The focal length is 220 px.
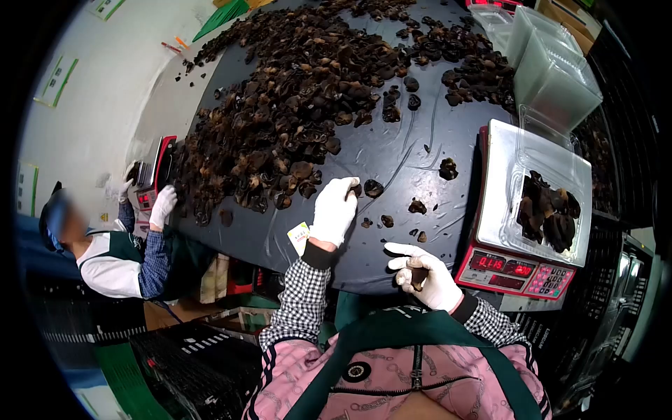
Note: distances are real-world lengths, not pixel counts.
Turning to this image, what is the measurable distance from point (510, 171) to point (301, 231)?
446mm

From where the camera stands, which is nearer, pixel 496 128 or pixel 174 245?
pixel 496 128

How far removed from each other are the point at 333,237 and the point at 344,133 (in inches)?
10.19

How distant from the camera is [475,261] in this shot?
1.054ft

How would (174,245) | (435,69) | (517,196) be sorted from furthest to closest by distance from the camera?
1. (174,245)
2. (435,69)
3. (517,196)

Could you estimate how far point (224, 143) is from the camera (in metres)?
0.47

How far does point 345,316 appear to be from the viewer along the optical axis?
44.5cm

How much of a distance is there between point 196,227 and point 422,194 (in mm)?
683

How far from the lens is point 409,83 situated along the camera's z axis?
442 mm

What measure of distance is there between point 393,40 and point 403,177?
1.420 feet

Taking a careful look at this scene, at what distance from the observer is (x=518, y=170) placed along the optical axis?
27.3 cm

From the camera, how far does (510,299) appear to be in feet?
1.07

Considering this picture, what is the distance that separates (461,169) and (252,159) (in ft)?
1.56

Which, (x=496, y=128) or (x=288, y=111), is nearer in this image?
(x=496, y=128)

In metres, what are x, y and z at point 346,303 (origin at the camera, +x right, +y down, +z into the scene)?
(0.009, 0.232, 0.478)

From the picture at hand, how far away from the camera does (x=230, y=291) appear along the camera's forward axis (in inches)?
39.11

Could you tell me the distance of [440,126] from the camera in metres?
0.43

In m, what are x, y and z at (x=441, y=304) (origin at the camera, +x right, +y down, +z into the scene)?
(0.166, 0.165, 0.307)

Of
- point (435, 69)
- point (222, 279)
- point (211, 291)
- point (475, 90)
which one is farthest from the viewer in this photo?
point (222, 279)

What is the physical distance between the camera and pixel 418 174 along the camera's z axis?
0.43 meters

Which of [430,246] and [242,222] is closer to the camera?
[430,246]

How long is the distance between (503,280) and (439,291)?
0.478 feet

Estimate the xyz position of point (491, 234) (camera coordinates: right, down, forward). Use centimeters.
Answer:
(23.7, 4.5, 28.1)
